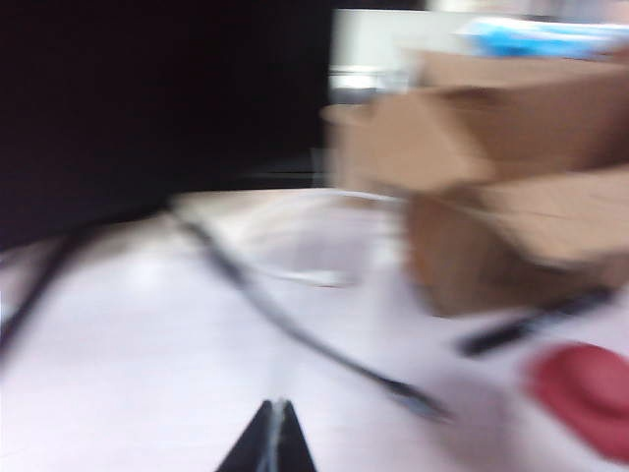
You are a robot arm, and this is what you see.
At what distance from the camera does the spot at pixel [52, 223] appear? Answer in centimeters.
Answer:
Estimated at 33.5 centimeters.
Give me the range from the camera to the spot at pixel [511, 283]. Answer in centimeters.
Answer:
It's about 32.5 centimeters away.
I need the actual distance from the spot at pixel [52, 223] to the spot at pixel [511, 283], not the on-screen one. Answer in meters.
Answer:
roughly 0.342 meters
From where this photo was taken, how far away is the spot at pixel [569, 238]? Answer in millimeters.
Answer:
I'd estimate 210 millimeters.
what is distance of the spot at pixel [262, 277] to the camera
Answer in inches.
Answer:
It's 14.4 inches away.
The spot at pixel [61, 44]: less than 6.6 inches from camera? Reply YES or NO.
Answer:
NO
